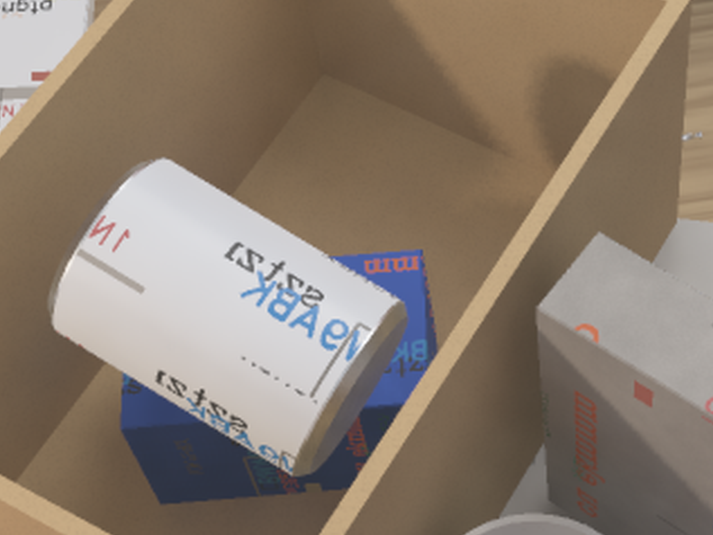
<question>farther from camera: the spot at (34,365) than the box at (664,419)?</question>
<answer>Yes</answer>
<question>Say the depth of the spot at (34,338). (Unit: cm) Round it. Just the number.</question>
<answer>78</answer>
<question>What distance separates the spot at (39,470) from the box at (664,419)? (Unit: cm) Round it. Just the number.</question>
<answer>31</answer>
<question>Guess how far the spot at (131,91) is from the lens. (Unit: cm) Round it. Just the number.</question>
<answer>76</answer>
